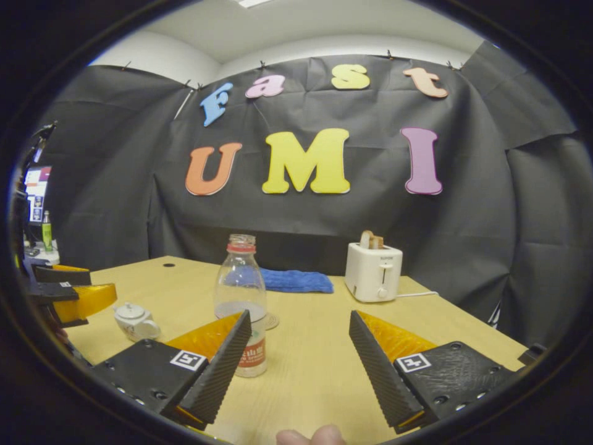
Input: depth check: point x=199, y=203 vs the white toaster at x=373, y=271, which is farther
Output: The more distant is point x=199, y=203.
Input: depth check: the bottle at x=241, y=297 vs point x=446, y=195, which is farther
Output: The more distant is point x=446, y=195.
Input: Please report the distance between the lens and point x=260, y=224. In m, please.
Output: Estimated at 0.791 metres.
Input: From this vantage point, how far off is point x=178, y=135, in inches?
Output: Somewhere near 41.6 inches.
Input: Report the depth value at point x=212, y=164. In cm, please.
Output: Close to 91.2 centimetres.
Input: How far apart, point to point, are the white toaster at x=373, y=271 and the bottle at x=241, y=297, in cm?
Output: That's roughly 37.0 centimetres.
